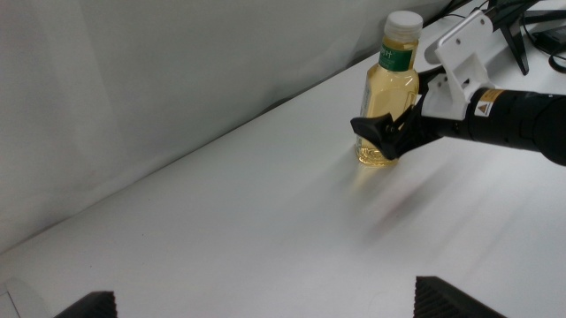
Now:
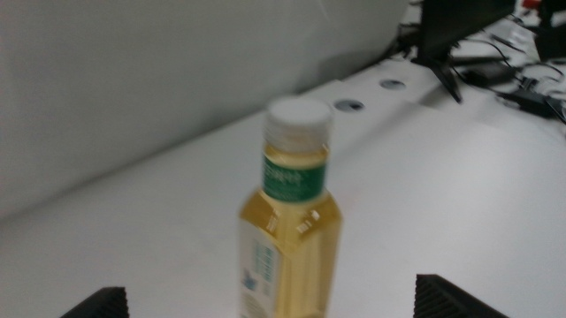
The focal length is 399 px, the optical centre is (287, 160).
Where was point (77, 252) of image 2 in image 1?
[169, 230]
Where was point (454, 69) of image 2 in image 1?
[524, 27]
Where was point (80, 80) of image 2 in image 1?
[163, 79]
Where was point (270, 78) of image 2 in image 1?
[329, 46]
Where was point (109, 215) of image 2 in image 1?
[191, 196]
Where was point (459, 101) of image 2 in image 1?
[525, 71]
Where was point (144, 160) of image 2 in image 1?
[216, 141]
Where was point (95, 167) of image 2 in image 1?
[175, 147]
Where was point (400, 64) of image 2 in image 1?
[467, 19]
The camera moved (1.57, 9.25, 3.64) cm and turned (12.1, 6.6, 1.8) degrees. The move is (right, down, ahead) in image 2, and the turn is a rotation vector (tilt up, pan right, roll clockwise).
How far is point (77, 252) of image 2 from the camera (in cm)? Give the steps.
Match in image 1: (169, 230)
Lens distortion: small
With the camera's turn undone = (169, 230) rotated by (-12.1, -6.6, -1.8) degrees = (111, 332)
Parallax in y = 332 - 252 = 80 px
Pixels from centre = 332 - 160 = 172 px
Depth = (focal length · move down - pixels from centre · move ahead) / parallax = (399 · 9.25 - 172 · 3.64) / 80 = (3690.75 - 626.08) / 80 = 3064.67 / 80 = 38.3 cm
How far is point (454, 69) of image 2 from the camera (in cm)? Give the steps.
Match in image 1: (524, 27)
Lens distortion: small
With the camera's turn undone = (524, 27) rotated by (-12.1, -6.6, -1.8) degrees = (454, 115)
Parallax in y = 115 - 69 = 46 px
Pixels from centre = 115 - 160 = -45 px
Depth = (focal length · move down - pixels from centre · move ahead) / parallax = (399 · 9.25 - (-45) · 3.64) / 46 = (3690.75 - (-163.8)) / 46 = 3854.55 / 46 = 83.8 cm
